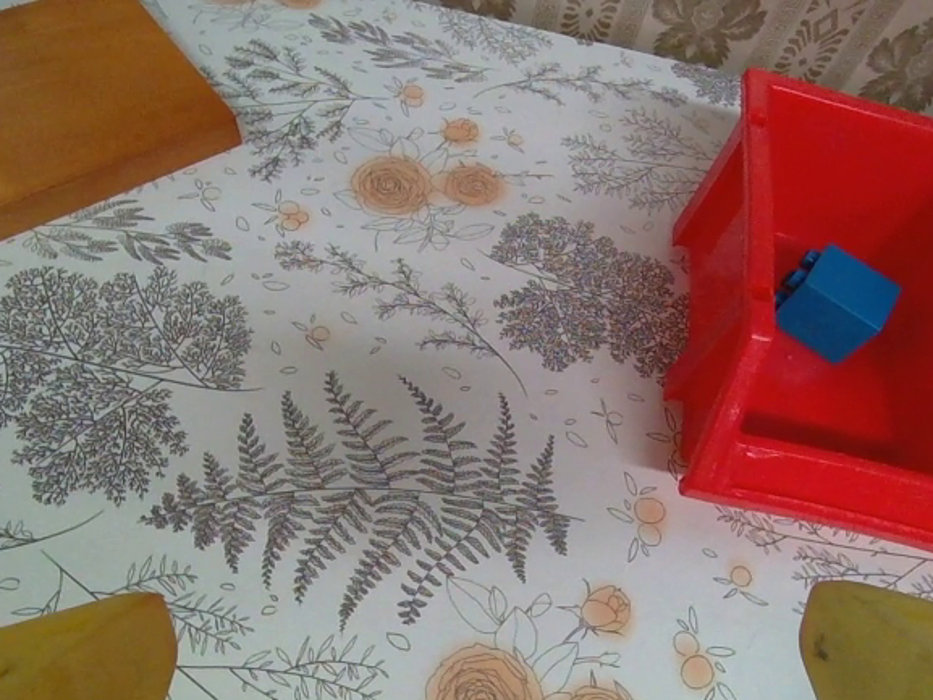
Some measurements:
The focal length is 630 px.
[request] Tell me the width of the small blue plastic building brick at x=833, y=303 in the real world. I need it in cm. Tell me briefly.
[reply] The small blue plastic building brick at x=833, y=303 is roughly 4.5 cm across.
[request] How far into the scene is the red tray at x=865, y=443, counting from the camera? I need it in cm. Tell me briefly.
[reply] The red tray at x=865, y=443 is at a depth of 28.1 cm.
